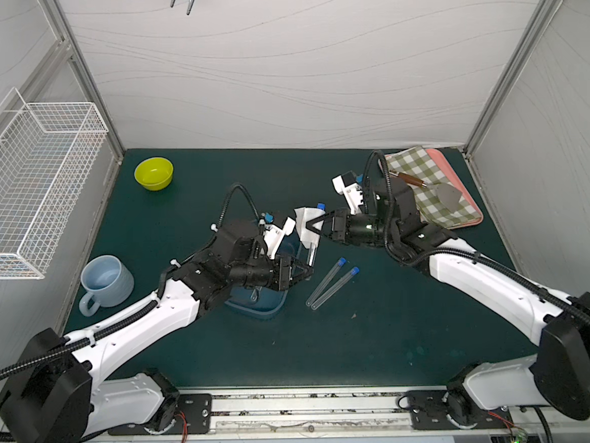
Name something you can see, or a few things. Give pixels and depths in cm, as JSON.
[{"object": "wooden handled metal spatula", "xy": [450, 194], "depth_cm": 110.4}, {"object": "yellow green bowl", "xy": [155, 173], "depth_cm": 114.0}, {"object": "white wire basket", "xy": [7, 205], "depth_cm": 70.0}, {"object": "aluminium base rail", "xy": [267, 413], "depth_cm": 76.5}]
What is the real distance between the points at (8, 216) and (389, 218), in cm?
69.4
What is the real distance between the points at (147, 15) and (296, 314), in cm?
81.6
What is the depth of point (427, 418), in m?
0.74
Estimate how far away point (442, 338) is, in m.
0.85
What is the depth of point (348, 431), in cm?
73.7
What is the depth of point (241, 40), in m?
0.96
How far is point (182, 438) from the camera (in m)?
0.72
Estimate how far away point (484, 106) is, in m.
1.15
